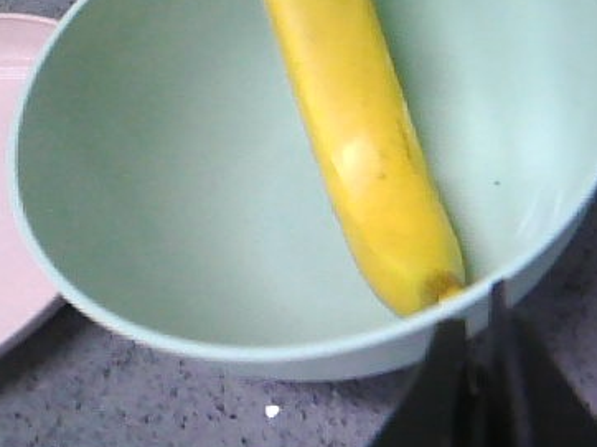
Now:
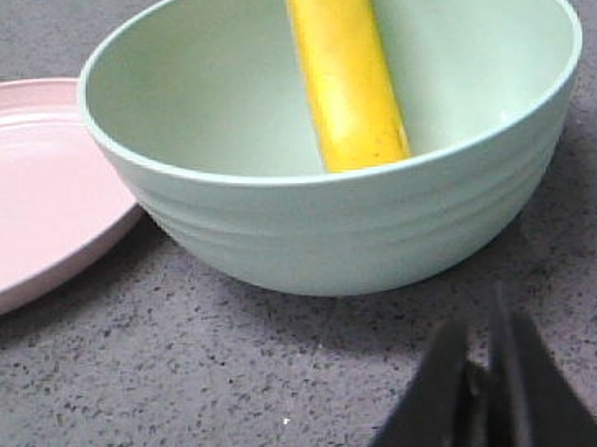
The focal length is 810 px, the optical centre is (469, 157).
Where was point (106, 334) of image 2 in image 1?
[105, 373]
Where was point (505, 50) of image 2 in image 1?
[529, 6]
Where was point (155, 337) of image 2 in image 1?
[158, 379]
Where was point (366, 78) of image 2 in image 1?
[360, 73]
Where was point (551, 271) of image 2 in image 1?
[584, 286]
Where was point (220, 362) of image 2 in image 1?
[229, 414]
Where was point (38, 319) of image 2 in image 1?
[33, 351]
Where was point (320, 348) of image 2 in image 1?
[335, 396]
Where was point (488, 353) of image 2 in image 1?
on the gripper
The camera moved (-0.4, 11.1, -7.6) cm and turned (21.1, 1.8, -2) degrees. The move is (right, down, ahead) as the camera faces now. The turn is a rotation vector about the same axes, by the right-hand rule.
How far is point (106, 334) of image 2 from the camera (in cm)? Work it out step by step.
Match in image 1: (105, 373)
Lens distortion: small
Corrected for the turn = (105, 373) rotated by (-21.1, -1.8, 2) degrees = (-15, 736)
Shift in y = 736 - 334 = 402 px
Pixels from centre = 736 - 157 = 579 px
Depth = (focal length × move down - pixels from centre × move ahead) / shift = (810 × 11.1 - 579 × (-7.6)) / 402 = (8991 - (-4400.4)) / 402 = 13391.4 / 402 = 33.3 cm
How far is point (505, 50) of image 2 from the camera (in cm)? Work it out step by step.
Match in image 1: (529, 6)
Lens distortion: small
Corrected for the turn = (529, 6) rotated by (-21.1, -1.8, 2) degrees = (503, 309)
Shift in y = 309 - 50 = 259 px
Pixels from centre = 309 - 157 = 152 px
Depth = (focal length × move down - pixels from centre × move ahead) / shift = (810 × 11.1 - 152 × (-7.6)) / 259 = (8991 - (-1155.2)) / 259 = 10146.2 / 259 = 39.2 cm
